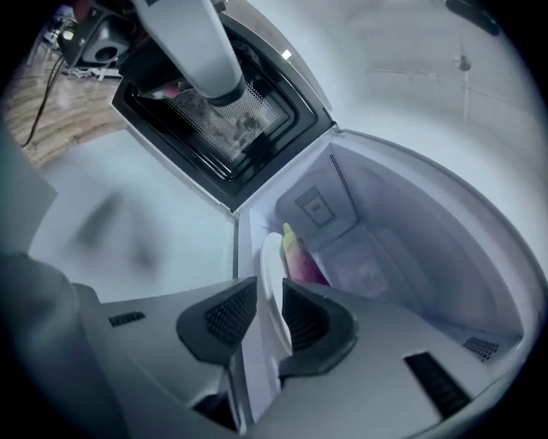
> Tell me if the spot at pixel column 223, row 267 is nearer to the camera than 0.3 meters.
Yep.
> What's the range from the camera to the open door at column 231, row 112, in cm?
I'd estimate 16.4 centimeters.
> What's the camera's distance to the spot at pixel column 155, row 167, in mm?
The depth is 166 millimeters.
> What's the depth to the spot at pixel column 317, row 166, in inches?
Close to 7.7 inches.
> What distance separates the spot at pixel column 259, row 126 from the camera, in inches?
Roughly 7.0 inches from the viewpoint.
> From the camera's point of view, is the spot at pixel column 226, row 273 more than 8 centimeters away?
Yep.
